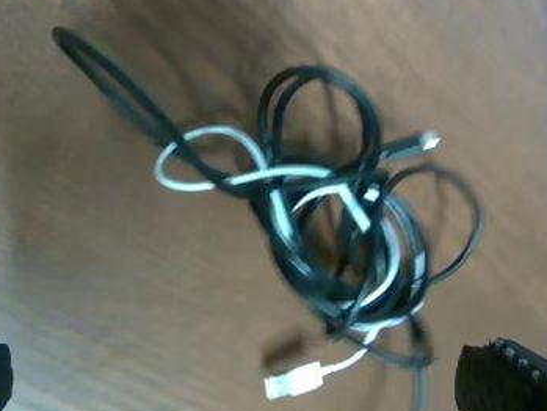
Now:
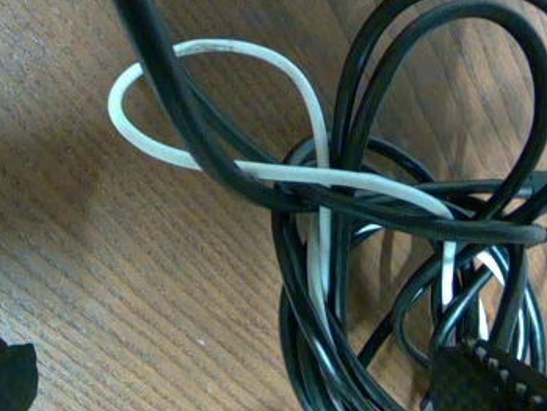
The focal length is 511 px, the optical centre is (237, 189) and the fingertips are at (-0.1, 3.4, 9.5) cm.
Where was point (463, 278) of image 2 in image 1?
[365, 212]
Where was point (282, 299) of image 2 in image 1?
[268, 247]
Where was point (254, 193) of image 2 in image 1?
[237, 192]
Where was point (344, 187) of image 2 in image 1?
[277, 177]
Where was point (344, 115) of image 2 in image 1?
[262, 144]
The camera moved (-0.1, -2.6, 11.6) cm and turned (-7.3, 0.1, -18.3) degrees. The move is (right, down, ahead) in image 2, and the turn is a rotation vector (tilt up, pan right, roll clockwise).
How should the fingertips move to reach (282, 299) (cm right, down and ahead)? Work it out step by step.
In image 1: (268, 247)
Lens distortion: small
With the camera's turn undone = (268, 247) rotated by (7.3, -0.1, 18.3) degrees = (258, 189)
Disparity in y = 189 - 299 = -110 px
Pixels from centre = 189 - 189 = 0 px
Depth = (focal length × move down - pixels from centre × move ahead) / disparity = (511 × (-2.6) - 0 × 11.6) / (-110) = (-1328.6 - 0) / (-110) = -1328.6 / (-110) = 12.1 cm
Right of the camera = (x - centre x) × depth / focal length = (282 - 237) × 12.1 / 511 = 1.1 cm
Down from the camera = (y - centre y) × depth / focal length = (299 - 189) × 12.1 / 511 = 2.6 cm
From the fingertips = (right, down, depth) - fingertips = (1.1, 2.6, 12.1) - (-0.1, 3.4, 9.5) = (1.2, -0.8, 2.6) cm
Between the fingers? no
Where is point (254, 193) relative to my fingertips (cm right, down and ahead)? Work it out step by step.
In image 1: (237, 192)
Lens distortion: small
With the camera's turn undone = (237, 192) rotated by (7.3, -0.1, 18.3) degrees = (246, 127)
Disparity in y = 127 - 193 = -66 px
Pixels from centre = 127 - 189 = -62 px
Depth = (focal length × move down - pixels from centre × move ahead) / disparity = (511 × (-2.6) - (-62) × 11.6) / (-66) = (-1328.6 - (-719.2)) / (-66) = -609.4 / (-66) = 9.2 cm
Right of the camera = (x - centre x) × depth / focal length = (254 - 237) × 9.2 / 511 = 0.3 cm
Down from the camera = (y - centre y) × depth / focal length = (193 - 189) × 9.2 / 511 = 0.1 cm
From the fingertips = (right, down, depth) - fingertips = (0.3, 0.1, 9.2) - (-0.1, 3.4, 9.5) = (0.4, -3.3, -0.3) cm
Between the fingers? no
